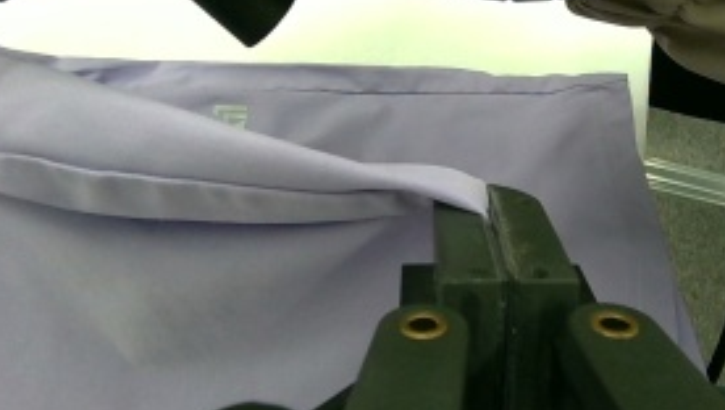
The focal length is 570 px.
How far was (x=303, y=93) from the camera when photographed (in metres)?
0.319

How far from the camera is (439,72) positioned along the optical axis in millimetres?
317

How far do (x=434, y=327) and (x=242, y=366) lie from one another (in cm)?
15.6

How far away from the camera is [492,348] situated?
81 millimetres

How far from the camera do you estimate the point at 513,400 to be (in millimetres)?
81

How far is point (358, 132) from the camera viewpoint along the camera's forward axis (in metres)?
0.301

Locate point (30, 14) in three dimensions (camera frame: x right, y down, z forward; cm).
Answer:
(-19.9, -11.6, 37.0)

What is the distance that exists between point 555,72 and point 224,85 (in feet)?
0.638

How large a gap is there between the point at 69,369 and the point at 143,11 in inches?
9.45

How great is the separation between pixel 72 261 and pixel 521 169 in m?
0.194

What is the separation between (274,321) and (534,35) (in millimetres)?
257

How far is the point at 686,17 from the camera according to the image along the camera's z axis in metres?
0.142

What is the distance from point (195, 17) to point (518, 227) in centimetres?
32.9

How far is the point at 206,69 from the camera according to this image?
33.4 centimetres

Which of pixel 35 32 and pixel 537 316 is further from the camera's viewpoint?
pixel 35 32

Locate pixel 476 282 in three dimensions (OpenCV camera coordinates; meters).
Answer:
(0.016, 0.011, 0.080)

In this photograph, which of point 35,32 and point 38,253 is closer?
point 38,253

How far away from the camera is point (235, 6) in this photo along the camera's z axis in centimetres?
17.4

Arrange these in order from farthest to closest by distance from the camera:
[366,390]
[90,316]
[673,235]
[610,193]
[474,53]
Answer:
[673,235] → [474,53] → [610,193] → [90,316] → [366,390]

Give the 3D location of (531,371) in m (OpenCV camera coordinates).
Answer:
(0.024, 0.024, 0.080)

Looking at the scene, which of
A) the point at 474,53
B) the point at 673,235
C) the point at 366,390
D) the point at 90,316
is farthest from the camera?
the point at 673,235

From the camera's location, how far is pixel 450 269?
0.084 metres

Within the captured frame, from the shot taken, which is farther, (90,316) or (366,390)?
(90,316)
